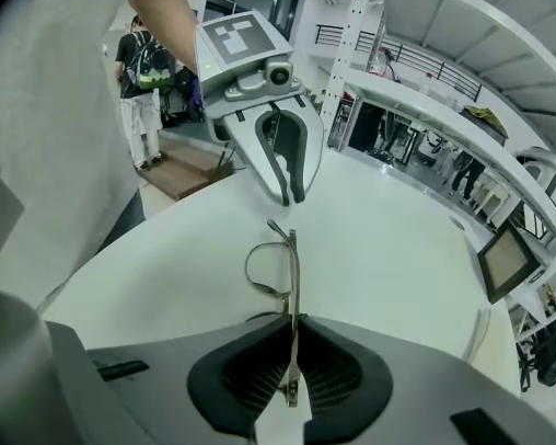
- Range to the point at 414,141 (cm)? Round it. Just the number.
= 252
- Does the point at 259,95 appear deeper in the image than the point at 428,276?
= no
- Give me the depth of the point at 211,99. Report lengths in cm. Round it. Just the number.
= 14
- Could you check which is nearer to the camera, the point at 347,234 or the point at 200,284?
= point at 200,284
- What distance is the point at 320,236 from the camera at (cm)? Round it. Just the number.
= 20
